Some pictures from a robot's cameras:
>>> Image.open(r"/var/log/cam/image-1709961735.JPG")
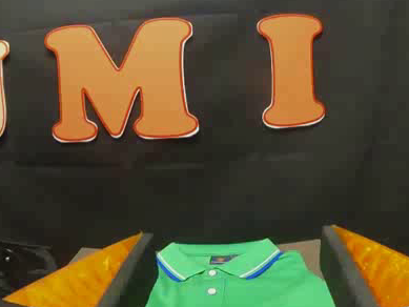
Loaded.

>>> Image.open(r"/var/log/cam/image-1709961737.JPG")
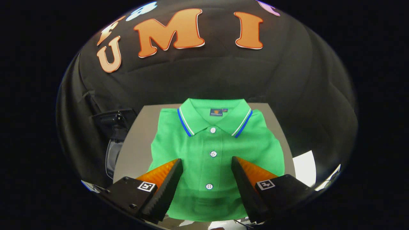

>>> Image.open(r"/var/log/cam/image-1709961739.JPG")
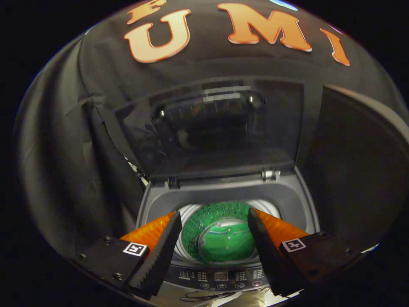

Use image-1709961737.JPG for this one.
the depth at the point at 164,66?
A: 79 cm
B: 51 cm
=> B
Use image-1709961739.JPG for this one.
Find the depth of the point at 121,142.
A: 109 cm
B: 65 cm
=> B
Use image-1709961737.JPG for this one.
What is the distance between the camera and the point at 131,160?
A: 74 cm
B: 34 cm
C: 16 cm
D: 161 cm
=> C
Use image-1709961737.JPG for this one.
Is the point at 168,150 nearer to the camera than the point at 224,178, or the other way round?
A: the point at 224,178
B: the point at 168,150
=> A
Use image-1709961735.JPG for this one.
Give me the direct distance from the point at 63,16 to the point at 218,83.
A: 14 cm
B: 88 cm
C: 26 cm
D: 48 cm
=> D
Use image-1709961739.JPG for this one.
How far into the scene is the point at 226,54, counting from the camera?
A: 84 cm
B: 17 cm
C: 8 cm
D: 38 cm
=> D
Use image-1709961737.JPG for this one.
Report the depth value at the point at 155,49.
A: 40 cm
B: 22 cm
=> A
